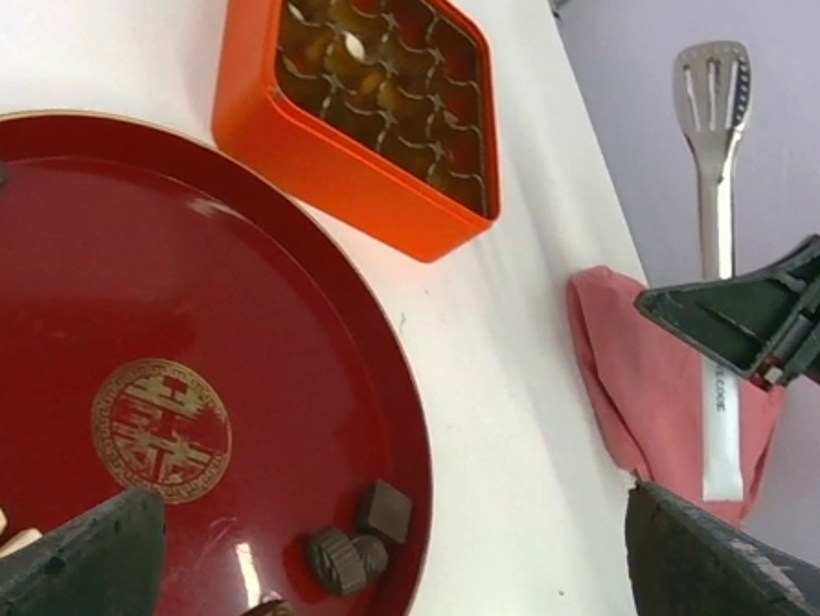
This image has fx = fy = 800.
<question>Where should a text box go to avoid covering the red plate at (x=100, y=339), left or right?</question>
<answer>Right.</answer>
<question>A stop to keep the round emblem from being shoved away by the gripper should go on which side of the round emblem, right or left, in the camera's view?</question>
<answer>Left.</answer>
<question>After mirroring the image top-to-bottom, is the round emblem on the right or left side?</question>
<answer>Left.</answer>
